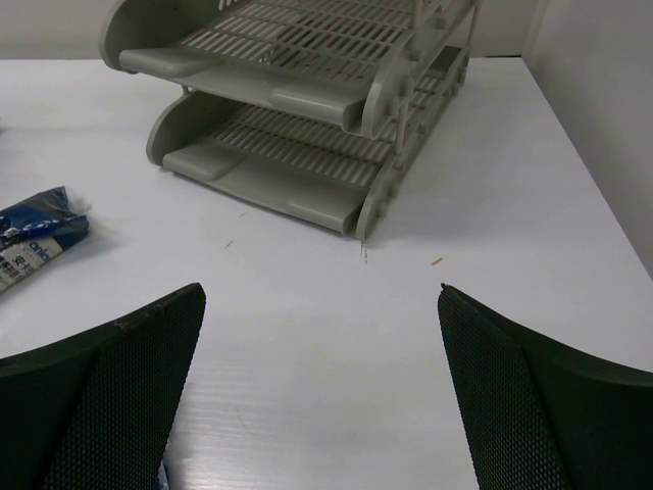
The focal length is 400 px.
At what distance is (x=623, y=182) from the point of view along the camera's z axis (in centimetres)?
38.6

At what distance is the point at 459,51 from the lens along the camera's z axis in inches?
19.16

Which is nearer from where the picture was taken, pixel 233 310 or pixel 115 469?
pixel 115 469

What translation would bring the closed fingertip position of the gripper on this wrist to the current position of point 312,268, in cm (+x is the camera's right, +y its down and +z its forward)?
(-1.3, 0.3, 18.6)

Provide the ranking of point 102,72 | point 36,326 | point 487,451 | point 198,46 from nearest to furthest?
1. point 487,451
2. point 36,326
3. point 198,46
4. point 102,72

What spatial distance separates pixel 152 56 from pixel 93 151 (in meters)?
0.184

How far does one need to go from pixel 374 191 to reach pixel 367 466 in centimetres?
20.2

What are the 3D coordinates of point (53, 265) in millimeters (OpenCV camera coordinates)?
(-242, 20, 341)

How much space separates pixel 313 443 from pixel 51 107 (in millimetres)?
531

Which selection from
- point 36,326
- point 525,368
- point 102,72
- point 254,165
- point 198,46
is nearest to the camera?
point 525,368

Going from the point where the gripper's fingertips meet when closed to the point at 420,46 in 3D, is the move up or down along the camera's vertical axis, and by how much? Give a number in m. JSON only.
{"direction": "up", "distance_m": 0.164}

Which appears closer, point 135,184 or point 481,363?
point 481,363

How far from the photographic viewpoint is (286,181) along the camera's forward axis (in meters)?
0.390

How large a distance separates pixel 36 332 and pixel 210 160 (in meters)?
0.210

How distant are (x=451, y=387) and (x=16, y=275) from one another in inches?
13.78

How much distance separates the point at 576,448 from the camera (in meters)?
0.064

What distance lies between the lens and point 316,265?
13.30 inches

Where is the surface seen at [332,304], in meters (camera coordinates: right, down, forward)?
(-0.003, 0.049, 0.313)

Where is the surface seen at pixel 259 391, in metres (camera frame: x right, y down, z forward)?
(-0.051, 0.101, 0.269)

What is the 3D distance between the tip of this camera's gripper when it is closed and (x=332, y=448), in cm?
14.5

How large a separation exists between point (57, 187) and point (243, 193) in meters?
0.177

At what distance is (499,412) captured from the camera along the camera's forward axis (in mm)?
94

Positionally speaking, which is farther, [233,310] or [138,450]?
[233,310]

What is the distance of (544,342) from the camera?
3.62 inches

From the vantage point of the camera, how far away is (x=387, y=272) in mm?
333

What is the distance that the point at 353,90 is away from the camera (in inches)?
10.91

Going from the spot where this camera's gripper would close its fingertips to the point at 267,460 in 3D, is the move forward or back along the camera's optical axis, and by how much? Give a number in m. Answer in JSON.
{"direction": "forward", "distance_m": 0.093}
